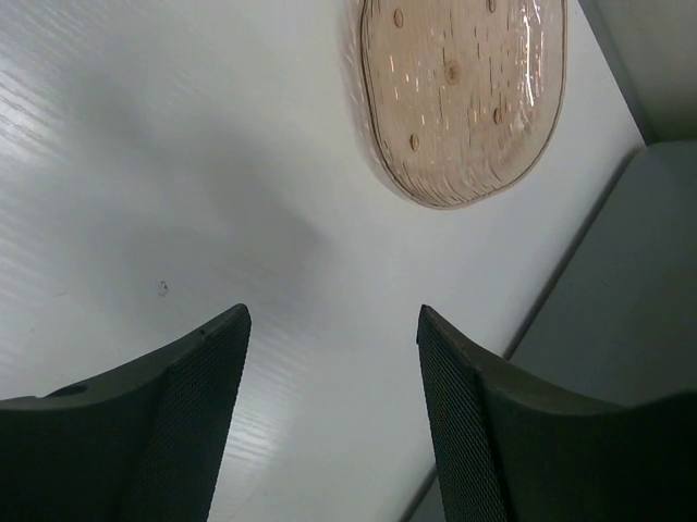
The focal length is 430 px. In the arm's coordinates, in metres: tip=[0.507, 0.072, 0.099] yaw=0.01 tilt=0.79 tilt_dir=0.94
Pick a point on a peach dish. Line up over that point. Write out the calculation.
Peach dish: pixel (463, 98)
Going straight down, the gripper lands at: (255, 260)
Gap right in the picture ≈ 0.128 m
Gap up in the picture ≈ 0.084 m
Picture right, in the arm's axes = (cos(yaw), sin(yaw)) = (cos(0.01), sin(0.01)) = (1.000, 0.010)
Picture up, in the arm's axes = (-sin(yaw), cos(yaw)) = (-0.010, 1.000)
Move = gap right × picture right + gap up × picture up = 0.128 × (1.000, 0.010) + 0.084 × (-0.010, 1.000) = (0.127, 0.085) m
Target = tip + move = (0.507, 0.072) + (0.127, 0.085) = (0.634, 0.157) m
Length of the move = √(0.127² + 0.085²) = 0.153 m
Lined up to begin with (within 0.02 m)? 0.153 ≥ 0.02, so no
